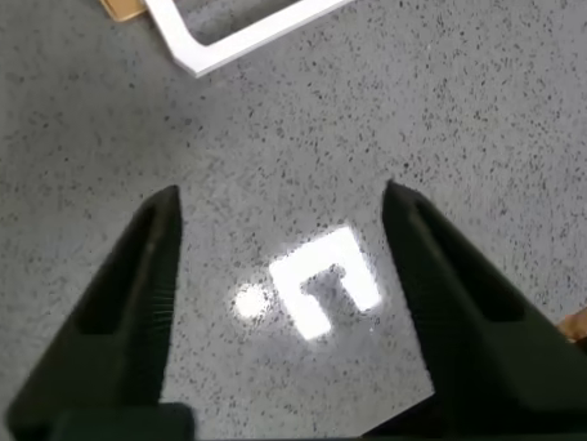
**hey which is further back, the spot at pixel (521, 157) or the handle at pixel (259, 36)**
That would be the spot at pixel (521, 157).

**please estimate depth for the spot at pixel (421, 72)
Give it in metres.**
Looks like 0.308m.

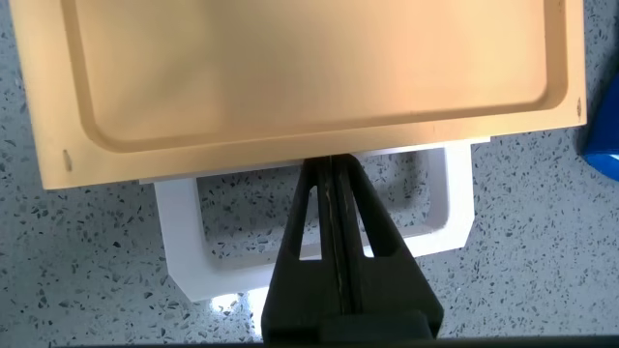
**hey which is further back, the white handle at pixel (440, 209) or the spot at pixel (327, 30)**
That would be the white handle at pixel (440, 209).

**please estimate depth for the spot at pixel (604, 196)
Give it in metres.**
Looks like 0.234m.

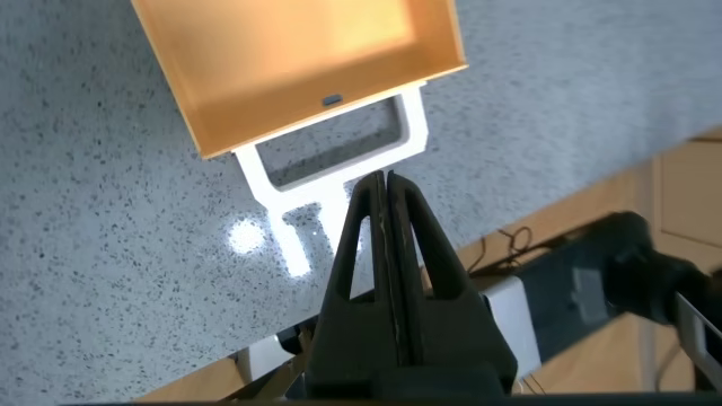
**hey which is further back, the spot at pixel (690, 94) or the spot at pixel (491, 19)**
That would be the spot at pixel (690, 94).

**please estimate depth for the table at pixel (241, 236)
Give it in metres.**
Looks like 0.299m.

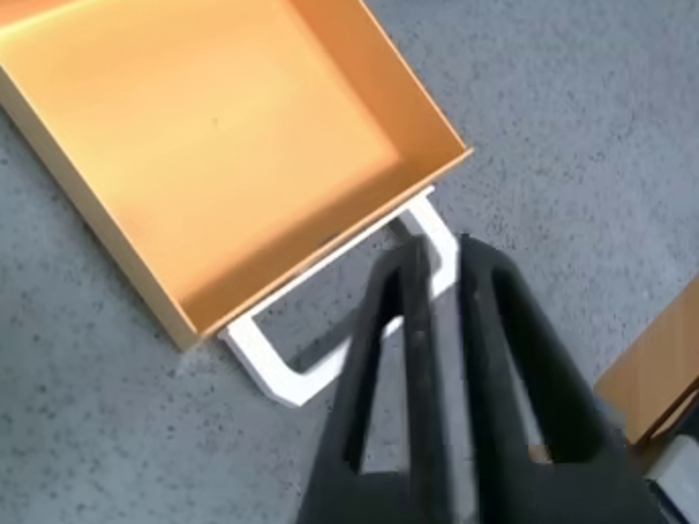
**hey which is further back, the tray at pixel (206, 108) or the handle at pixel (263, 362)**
That would be the tray.

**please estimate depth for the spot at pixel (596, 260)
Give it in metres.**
Looks like 0.479m.

